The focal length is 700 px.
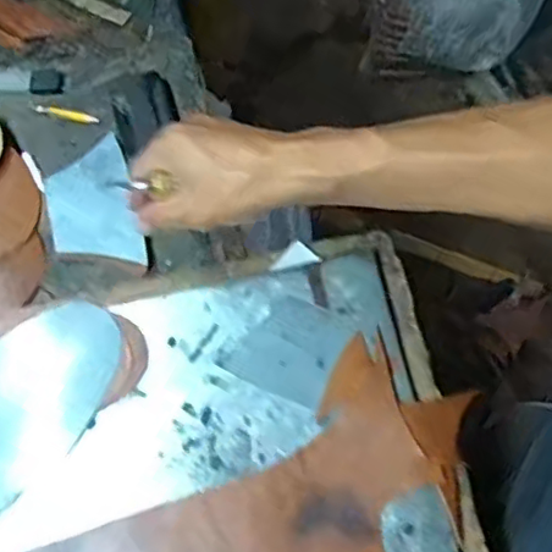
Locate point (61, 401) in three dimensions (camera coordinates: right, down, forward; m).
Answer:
(-0.157, 0.092, 0.504)

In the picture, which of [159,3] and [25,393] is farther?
[159,3]

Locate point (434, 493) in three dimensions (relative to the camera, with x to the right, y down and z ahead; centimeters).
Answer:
(10.6, 14.7, 47.0)

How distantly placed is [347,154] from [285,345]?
158 millimetres

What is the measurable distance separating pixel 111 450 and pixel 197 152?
218 millimetres

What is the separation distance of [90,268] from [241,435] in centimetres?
19.8

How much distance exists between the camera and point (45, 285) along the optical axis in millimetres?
575

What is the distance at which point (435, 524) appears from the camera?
1.520ft

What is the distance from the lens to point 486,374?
56.97 inches

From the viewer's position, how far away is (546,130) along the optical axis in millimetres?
389

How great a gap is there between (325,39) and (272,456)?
1.530 metres

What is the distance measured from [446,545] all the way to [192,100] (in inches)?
17.62

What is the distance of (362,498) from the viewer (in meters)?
0.473

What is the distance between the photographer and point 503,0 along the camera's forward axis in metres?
1.530

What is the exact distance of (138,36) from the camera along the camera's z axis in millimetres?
707

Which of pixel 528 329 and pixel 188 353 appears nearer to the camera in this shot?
pixel 188 353

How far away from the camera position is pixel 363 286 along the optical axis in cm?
52.9

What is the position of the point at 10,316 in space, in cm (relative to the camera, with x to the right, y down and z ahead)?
(-20.4, 3.2, 53.2)

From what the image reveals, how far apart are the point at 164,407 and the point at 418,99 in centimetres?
146.3

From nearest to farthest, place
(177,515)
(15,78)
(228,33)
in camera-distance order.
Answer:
(177,515) → (15,78) → (228,33)

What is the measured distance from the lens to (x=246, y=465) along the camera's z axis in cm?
48.5

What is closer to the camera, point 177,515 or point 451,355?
point 177,515

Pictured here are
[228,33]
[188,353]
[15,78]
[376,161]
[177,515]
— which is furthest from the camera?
[228,33]
